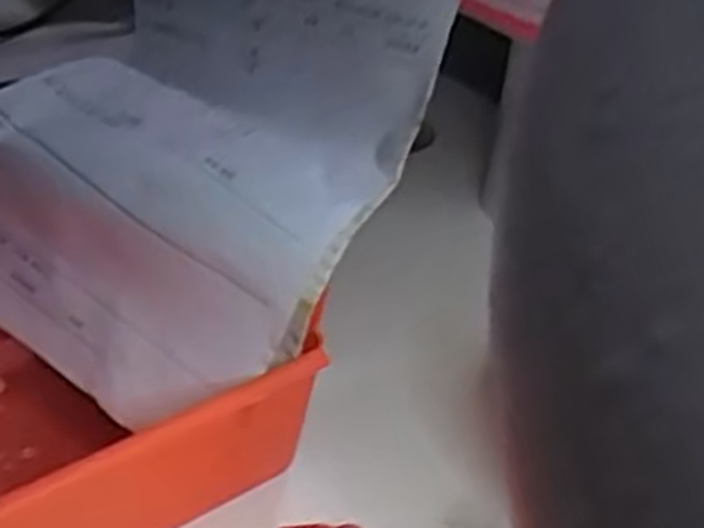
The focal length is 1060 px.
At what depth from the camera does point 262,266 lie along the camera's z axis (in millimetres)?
324

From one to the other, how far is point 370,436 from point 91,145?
0.537 ft

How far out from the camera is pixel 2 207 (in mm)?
362

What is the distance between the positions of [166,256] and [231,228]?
0.025 m

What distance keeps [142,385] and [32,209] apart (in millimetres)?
73

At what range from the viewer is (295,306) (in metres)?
0.327

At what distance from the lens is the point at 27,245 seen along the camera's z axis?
364 mm

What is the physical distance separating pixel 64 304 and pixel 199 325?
0.060m

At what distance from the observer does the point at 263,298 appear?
32.5cm

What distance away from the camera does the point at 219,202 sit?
0.331m

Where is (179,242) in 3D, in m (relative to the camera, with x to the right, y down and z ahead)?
(-0.055, -0.007, 0.332)

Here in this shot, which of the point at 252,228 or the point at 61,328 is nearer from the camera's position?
the point at 252,228

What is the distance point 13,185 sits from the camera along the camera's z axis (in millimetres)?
358

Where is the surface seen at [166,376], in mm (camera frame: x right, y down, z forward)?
(-63, 38, 353)

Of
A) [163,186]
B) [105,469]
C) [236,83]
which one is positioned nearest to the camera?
[105,469]

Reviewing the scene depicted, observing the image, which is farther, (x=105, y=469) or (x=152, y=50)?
(x=152, y=50)

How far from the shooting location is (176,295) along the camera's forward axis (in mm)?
339

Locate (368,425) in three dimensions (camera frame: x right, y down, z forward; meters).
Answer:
(0.006, 0.065, 0.427)

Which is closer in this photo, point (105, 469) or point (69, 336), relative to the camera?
point (105, 469)

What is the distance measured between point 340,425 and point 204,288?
0.381 feet

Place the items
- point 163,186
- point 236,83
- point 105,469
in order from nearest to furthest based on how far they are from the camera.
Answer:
1. point 105,469
2. point 163,186
3. point 236,83

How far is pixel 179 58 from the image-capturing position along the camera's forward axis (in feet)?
1.290
